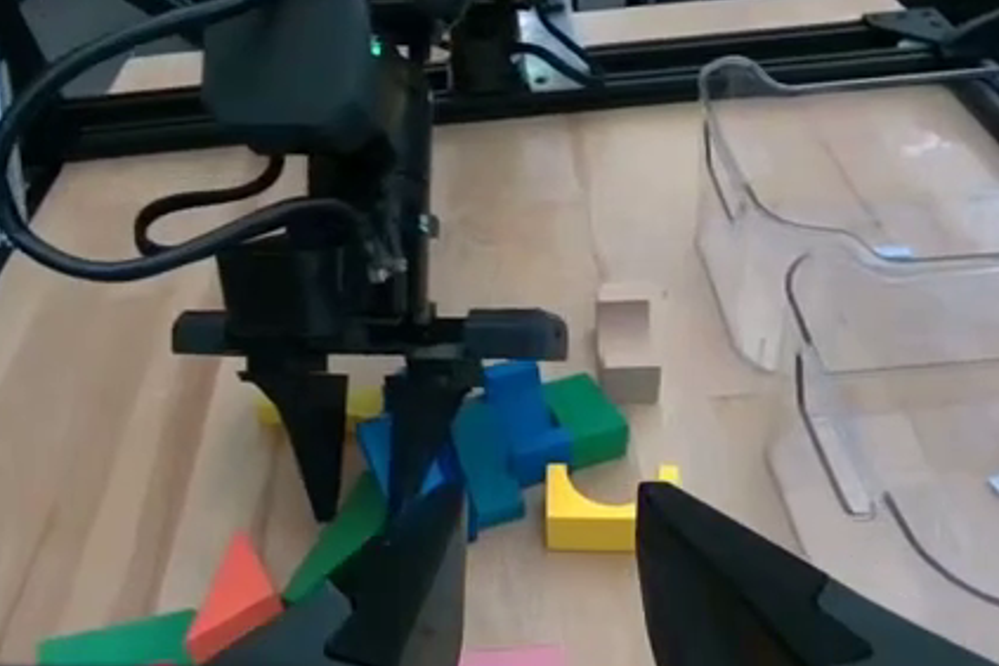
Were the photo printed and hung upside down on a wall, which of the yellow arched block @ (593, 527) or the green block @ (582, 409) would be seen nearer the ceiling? The yellow arched block
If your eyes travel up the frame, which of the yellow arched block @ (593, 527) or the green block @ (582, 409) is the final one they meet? The green block
